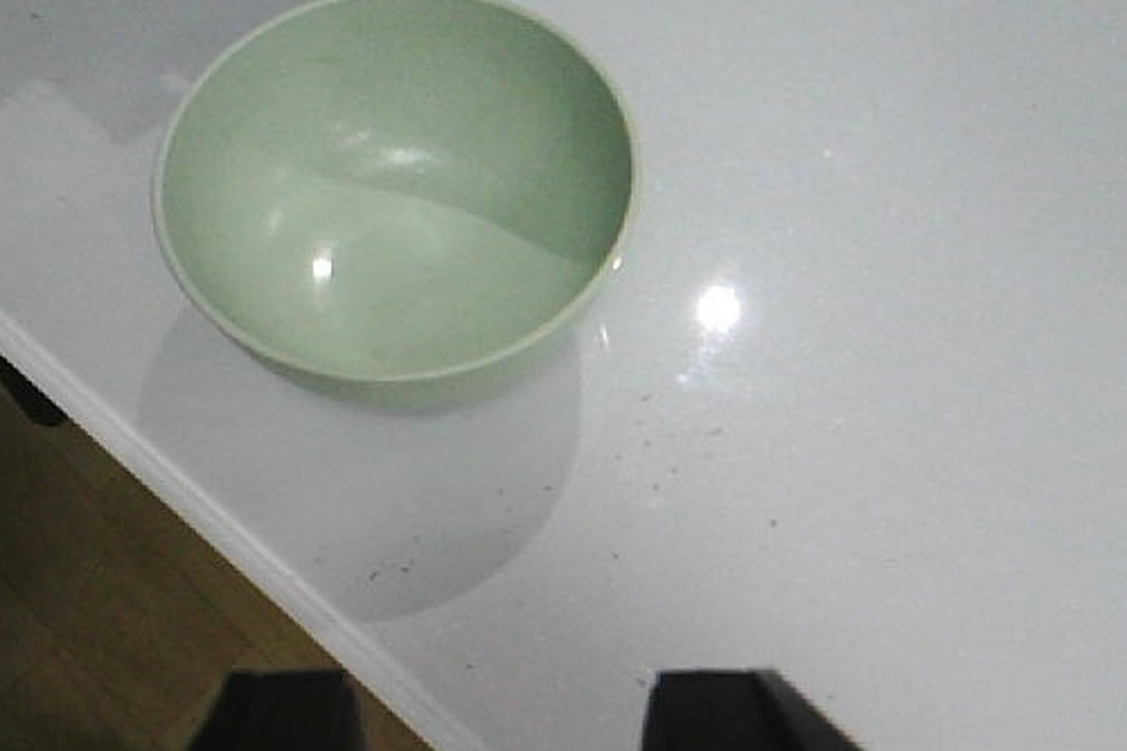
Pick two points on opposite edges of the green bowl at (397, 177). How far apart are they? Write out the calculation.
Physical size ≈ 12.7 cm
Edges: (156, 186), (632, 186)
Size in the image = 632 − 156 = 476 px
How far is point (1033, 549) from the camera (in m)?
0.318
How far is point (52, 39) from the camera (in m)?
0.408
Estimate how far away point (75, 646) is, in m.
1.167
